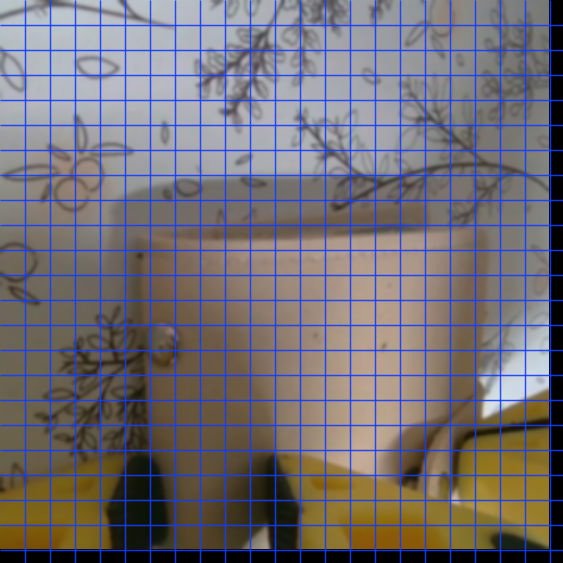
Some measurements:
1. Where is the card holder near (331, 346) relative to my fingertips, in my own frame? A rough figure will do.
21 mm right, 21 mm up and 9 mm forward to get there.
